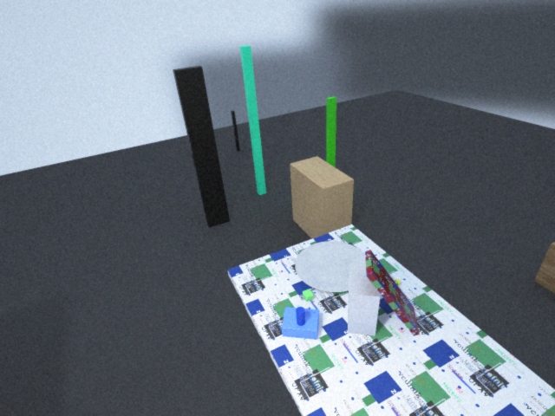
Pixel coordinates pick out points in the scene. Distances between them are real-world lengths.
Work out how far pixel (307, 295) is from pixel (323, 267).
6.2 inches

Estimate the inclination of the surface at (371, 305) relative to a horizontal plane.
90 degrees

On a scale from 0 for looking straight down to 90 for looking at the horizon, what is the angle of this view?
58 degrees

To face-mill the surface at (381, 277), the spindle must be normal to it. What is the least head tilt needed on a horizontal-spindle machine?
33 degrees

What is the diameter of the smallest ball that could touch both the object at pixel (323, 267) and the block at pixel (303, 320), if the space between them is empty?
3.5 inches

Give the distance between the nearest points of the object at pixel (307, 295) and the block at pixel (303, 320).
2.1 inches

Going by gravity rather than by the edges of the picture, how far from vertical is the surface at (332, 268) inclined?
90 degrees

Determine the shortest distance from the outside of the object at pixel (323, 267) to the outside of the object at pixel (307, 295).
0.5 inches

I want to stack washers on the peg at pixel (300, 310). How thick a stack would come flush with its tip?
1.9 inches

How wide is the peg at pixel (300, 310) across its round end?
1.0 inches

